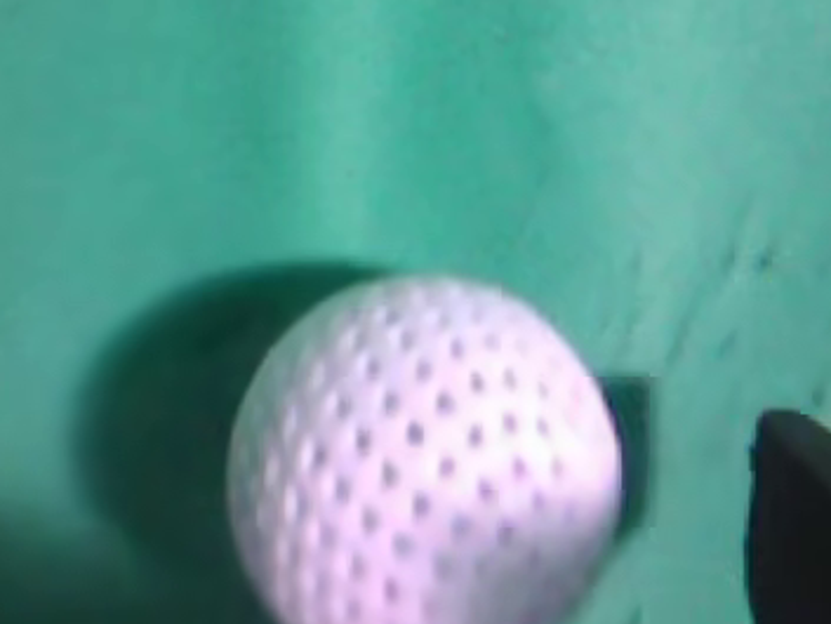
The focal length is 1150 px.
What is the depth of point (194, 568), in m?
0.159
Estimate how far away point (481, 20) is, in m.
0.141
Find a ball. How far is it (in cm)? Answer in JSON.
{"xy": [424, 483], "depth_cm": 10.9}
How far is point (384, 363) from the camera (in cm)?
11.4
